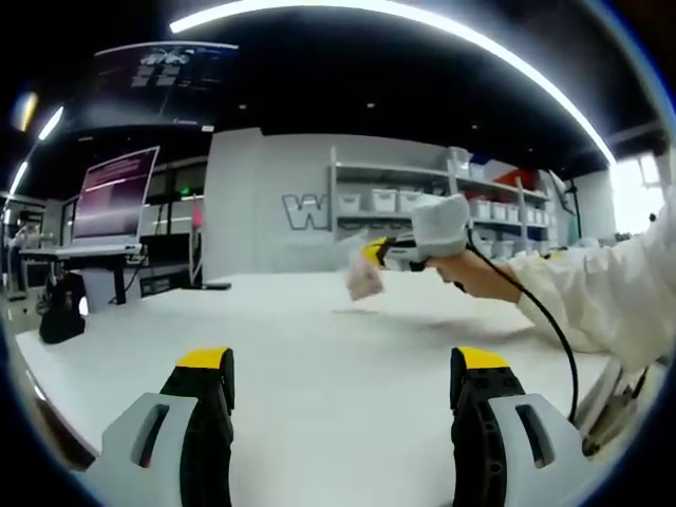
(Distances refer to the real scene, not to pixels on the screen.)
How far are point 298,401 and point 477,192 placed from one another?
401.2 centimetres

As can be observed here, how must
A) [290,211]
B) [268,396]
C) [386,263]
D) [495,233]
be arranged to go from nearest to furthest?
[268,396] → [386,263] → [290,211] → [495,233]

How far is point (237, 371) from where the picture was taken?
0.177 meters

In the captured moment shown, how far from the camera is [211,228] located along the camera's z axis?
252.4 cm

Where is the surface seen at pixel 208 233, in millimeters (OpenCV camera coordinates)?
(-1698, -245, 2509)

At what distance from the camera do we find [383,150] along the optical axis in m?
3.147

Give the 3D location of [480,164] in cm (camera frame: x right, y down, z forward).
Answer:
(278.8, -178.8, 363.9)

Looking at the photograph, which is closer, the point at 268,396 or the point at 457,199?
the point at 268,396

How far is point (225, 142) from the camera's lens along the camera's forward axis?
2.580m

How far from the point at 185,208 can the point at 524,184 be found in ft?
23.152

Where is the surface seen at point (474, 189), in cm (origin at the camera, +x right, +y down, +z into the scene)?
(213.7, -101.9, 304.6)

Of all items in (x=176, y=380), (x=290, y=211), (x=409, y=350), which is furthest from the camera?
(x=290, y=211)

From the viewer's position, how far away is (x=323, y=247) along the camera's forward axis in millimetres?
2944

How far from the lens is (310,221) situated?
116.29 inches

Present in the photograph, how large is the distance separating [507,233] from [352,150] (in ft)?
10.478

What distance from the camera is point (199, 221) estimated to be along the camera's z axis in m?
2.365

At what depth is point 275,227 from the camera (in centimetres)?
283.8

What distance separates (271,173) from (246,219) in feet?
2.401

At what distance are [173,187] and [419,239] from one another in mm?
4224

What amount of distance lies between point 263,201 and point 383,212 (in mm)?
1577

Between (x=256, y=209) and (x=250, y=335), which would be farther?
(x=256, y=209)

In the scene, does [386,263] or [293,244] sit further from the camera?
[293,244]

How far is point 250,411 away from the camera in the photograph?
0.121 m
